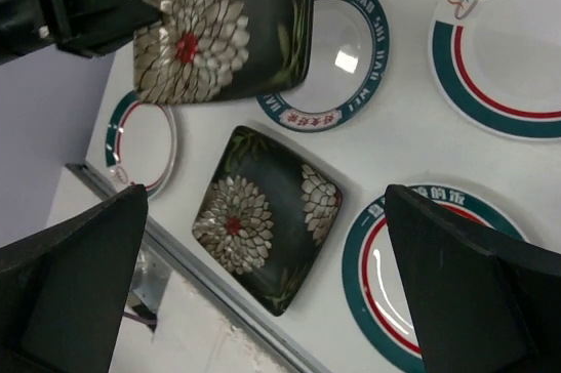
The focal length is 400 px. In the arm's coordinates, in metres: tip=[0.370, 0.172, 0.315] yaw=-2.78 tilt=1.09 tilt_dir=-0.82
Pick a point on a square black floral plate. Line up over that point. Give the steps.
Square black floral plate: pixel (269, 210)
Spot straight below the gripper: (454, 183)
Offset right in the image ~ -0.231 m
Offset up in the image ~ -0.036 m
Image right, in the arm's axes = (cos(yaw), sin(yaw)) = (cos(-2.78), sin(-2.78)) = (-0.935, -0.354)
Image up, in the arm's axes = (-sin(yaw), cos(yaw)) = (0.354, -0.935)
Move = offset right * image right + offset up * image up = -0.231 * (-0.935, -0.354) + (-0.036) * (0.354, -0.935) = (0.203, 0.115) m
Target = tip + move = (0.370, 0.172) + (0.203, 0.115) = (0.573, 0.287) m
Distance to move = sqrt(0.203**2 + 0.115**2) = 0.233 m
Lined up before the move (within 0.02 m)? 0.233 >= 0.02, so no
